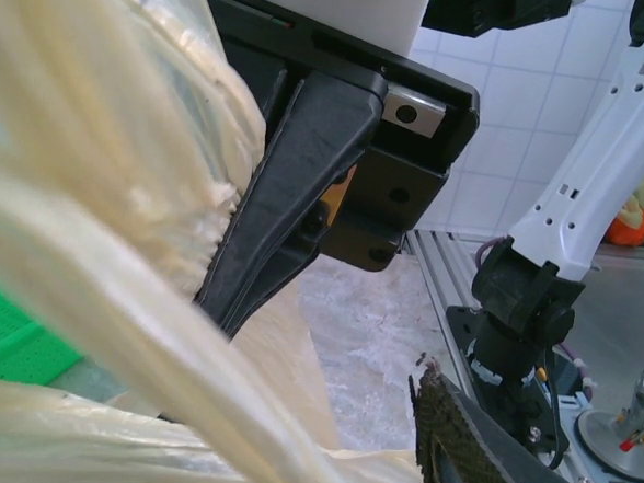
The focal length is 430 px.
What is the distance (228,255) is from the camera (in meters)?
0.087

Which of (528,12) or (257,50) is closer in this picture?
(257,50)

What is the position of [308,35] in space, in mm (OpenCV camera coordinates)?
(-4, -53, 111)

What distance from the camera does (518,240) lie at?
39.9 cm

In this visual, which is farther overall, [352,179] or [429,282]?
[429,282]

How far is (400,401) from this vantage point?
425mm

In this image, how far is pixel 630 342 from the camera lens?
0.556 m

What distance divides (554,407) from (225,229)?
0.449m

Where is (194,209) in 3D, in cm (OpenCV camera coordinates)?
(-2.5, -0.6, 8.4)

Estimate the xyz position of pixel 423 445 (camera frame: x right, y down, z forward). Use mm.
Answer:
(21, 43, 90)

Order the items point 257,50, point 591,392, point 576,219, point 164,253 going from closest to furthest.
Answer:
point 164,253, point 257,50, point 576,219, point 591,392

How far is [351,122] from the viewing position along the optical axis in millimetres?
102

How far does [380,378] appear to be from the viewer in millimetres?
447

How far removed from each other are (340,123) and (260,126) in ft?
0.066

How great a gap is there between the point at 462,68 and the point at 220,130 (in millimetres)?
623

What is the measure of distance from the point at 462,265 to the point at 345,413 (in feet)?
1.133

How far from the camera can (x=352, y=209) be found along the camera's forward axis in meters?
0.146

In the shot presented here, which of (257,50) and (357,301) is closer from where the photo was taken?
(257,50)

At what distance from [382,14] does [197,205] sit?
0.069 meters

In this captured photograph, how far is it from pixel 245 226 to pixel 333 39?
59 millimetres

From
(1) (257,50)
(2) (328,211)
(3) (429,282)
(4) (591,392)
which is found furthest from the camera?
(3) (429,282)

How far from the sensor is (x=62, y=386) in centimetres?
39.0

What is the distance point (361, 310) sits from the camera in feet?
1.777
